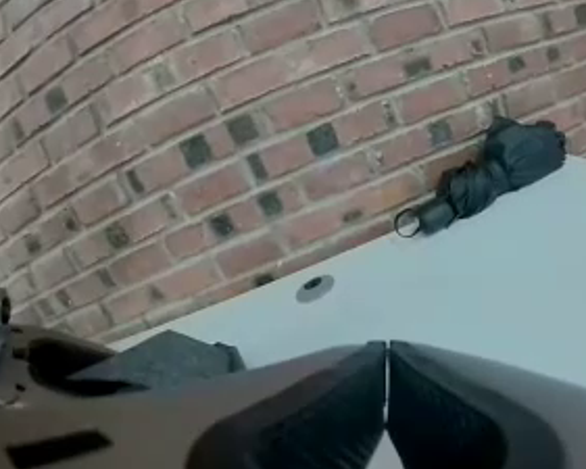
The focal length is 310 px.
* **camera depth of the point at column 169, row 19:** 394 mm.
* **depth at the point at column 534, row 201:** 338 mm.
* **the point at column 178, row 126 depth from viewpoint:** 453 mm.
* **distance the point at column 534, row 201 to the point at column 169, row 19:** 573 mm.
